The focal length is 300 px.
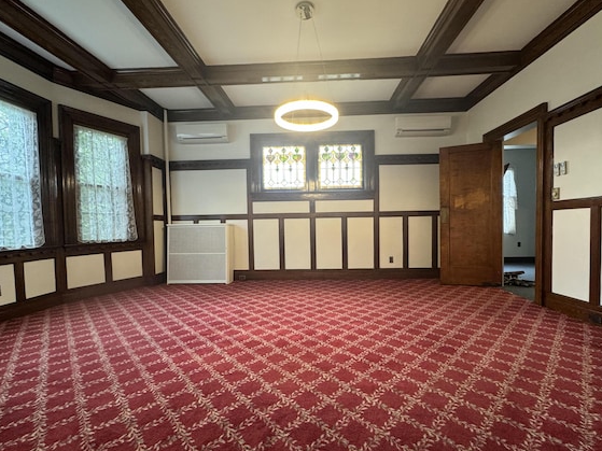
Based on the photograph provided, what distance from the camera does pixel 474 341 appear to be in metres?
2.45

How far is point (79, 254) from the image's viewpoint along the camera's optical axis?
419 centimetres

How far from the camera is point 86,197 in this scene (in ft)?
14.1

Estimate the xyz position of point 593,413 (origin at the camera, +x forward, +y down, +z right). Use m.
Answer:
(1.47, 0.98, 1.52)

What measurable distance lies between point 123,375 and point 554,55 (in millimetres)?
5114

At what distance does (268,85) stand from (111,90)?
2.32 meters

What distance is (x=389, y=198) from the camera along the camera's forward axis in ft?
17.8

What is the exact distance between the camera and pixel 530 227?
289 inches

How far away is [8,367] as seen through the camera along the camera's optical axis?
215 centimetres

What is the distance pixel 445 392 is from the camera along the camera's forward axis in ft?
5.56

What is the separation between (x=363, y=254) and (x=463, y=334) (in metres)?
2.86

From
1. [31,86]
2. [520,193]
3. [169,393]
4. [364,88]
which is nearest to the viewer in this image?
[169,393]

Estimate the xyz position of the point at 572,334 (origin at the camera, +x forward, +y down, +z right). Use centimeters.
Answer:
(255, 97, 242)

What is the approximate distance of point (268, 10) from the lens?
300 cm

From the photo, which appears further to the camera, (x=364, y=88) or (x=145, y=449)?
(x=364, y=88)

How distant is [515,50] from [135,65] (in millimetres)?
4893

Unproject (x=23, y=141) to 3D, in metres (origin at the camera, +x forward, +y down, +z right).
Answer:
(3.60, -0.99, -3.29)

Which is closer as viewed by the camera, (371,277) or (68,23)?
(68,23)

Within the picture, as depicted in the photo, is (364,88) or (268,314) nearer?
(268,314)

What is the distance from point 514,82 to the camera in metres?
3.99

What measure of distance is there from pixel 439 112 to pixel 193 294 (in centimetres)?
517

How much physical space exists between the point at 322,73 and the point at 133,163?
3.37 m

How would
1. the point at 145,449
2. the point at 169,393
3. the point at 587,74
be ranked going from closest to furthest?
the point at 145,449, the point at 169,393, the point at 587,74
